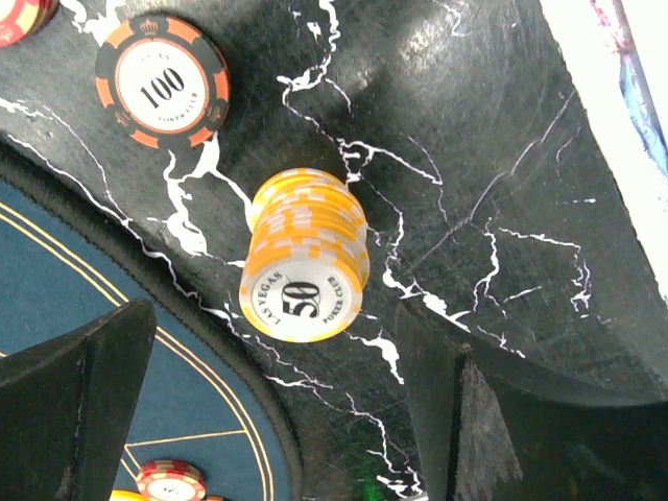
what is distance between the surface at x=519, y=277 and the surface at x=137, y=361

15.3 centimetres

what is distance between the surface at x=65, y=70 and the surface at x=522, y=238

17.4 centimetres

what is distance between the surface at x=446, y=479 and the surface at x=262, y=438

17.1 centimetres

